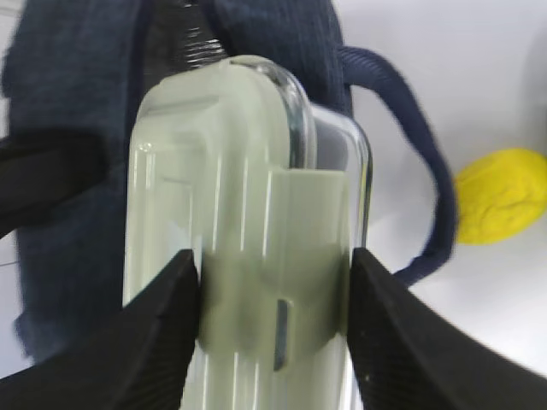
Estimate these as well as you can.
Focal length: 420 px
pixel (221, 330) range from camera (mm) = 104
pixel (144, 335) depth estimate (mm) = 76
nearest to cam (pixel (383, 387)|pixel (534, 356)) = pixel (383, 387)
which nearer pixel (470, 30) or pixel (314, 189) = pixel (314, 189)
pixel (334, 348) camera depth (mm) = 107
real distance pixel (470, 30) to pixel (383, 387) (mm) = 253
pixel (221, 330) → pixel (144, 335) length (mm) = 31
